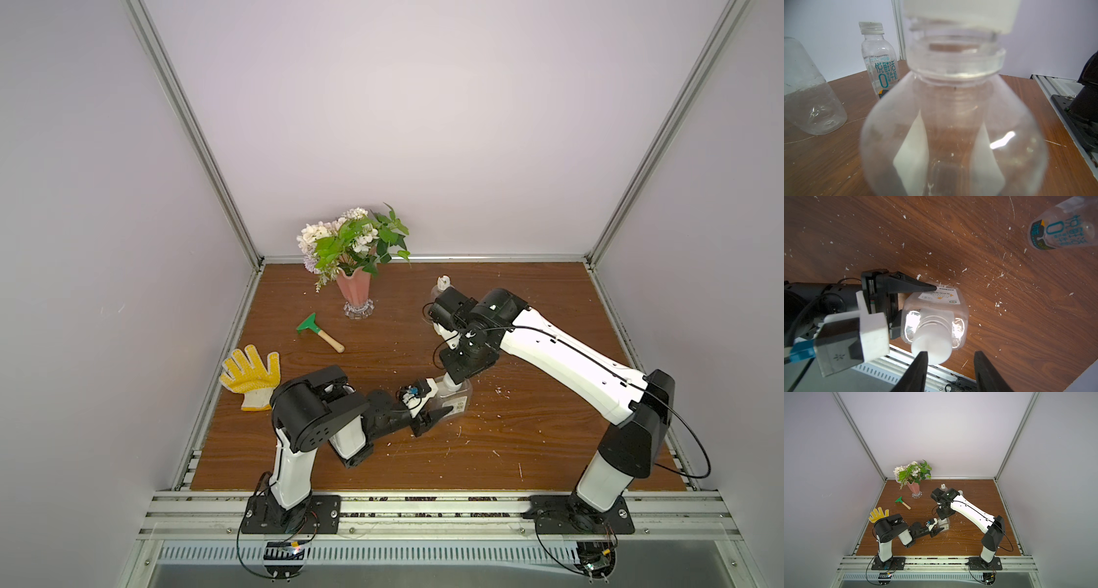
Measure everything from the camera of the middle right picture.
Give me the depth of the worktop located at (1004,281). ~27.0cm
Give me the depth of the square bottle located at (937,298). ~16.5cm
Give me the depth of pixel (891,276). ~15.7cm
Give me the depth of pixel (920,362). ~7.6cm
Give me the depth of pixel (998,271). ~26.3cm
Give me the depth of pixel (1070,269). ~27.2cm
